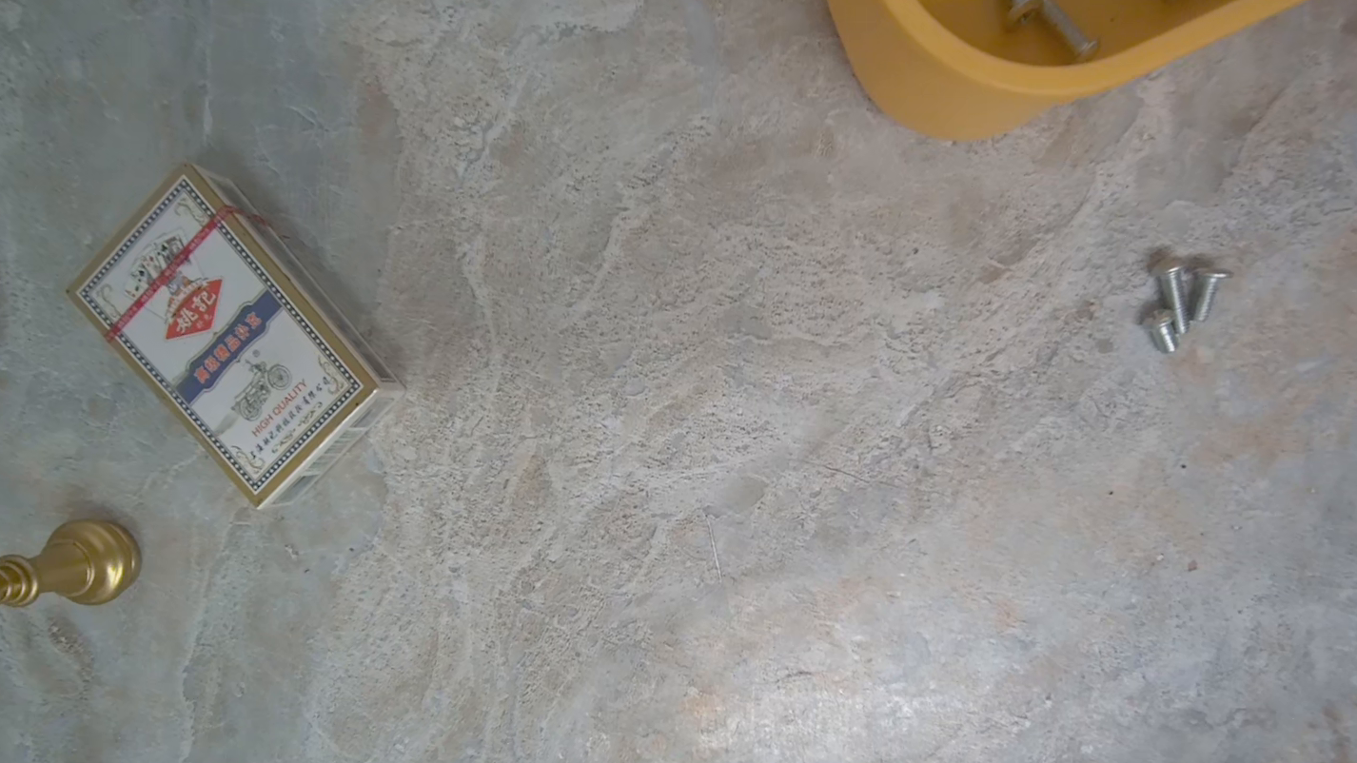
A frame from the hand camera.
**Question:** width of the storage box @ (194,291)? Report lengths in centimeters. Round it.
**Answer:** 6 cm.

